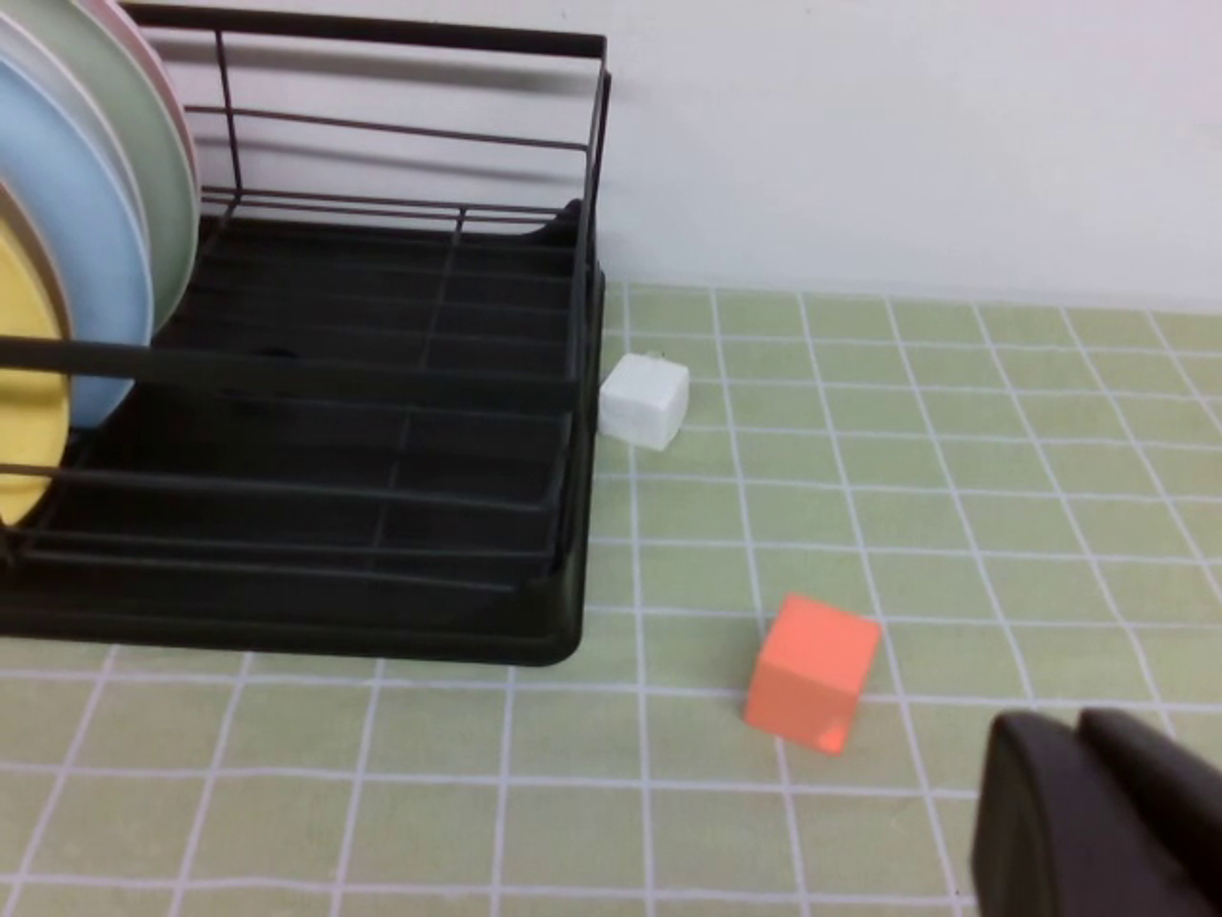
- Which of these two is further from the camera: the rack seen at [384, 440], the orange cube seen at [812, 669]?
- The rack.
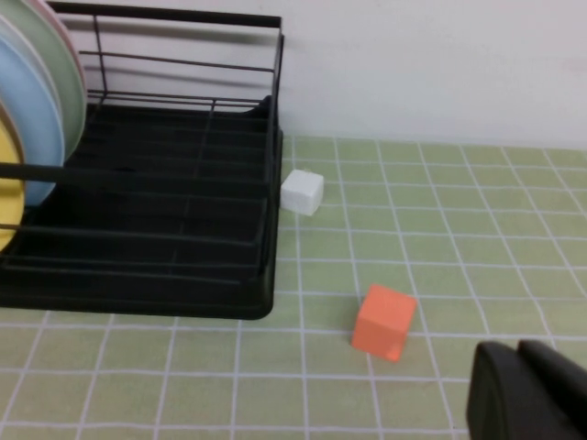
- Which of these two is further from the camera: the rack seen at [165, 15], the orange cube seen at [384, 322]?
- The rack.
